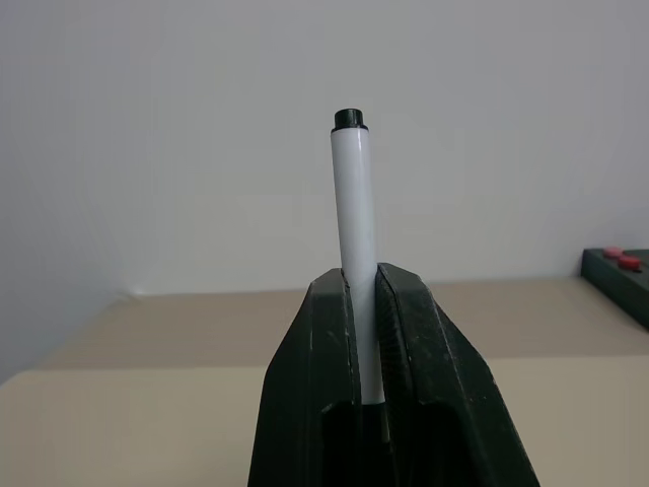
Q1. The white marker at [352, 213] is how far from the camera?
A1. 9.2 centimeters.

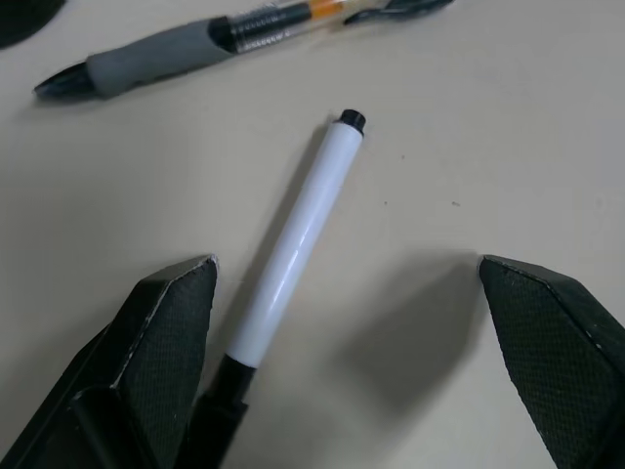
Q2. The white marker at [298, 235] is how far from the camera?
A2. 10.0 centimeters.

